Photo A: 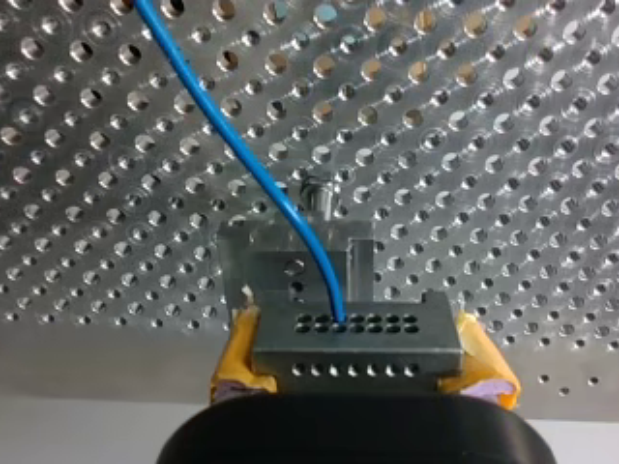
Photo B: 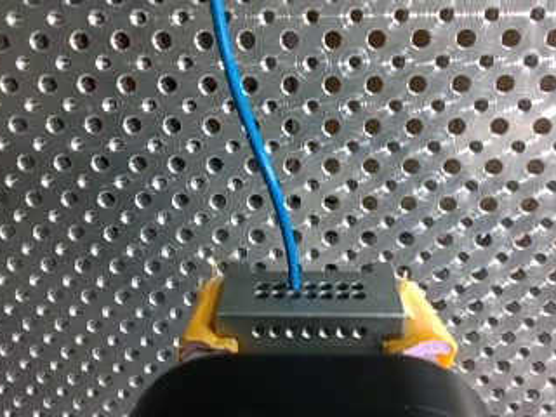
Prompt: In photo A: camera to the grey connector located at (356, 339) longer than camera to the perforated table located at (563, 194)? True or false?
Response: False

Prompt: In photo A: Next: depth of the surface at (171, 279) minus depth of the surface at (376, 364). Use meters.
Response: ~0.21 m

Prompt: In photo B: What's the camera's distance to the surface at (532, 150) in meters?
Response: ~0.25 m

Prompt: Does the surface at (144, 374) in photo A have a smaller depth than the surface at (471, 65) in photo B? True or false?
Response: False

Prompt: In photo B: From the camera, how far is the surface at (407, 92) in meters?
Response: ~0.25 m

